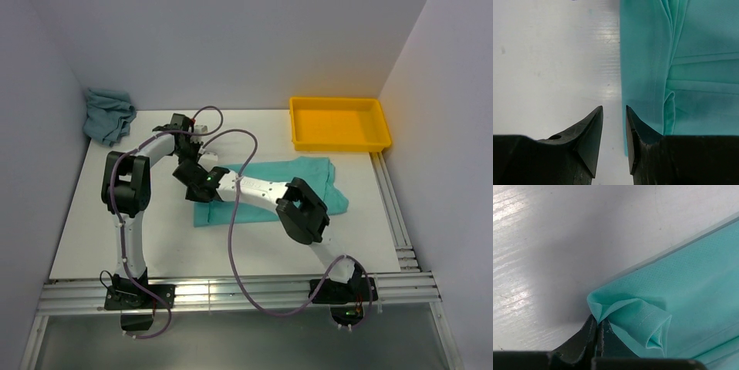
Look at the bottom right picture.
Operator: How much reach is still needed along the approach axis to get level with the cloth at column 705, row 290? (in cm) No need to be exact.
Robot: 3 cm
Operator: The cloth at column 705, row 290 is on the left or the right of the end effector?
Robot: right
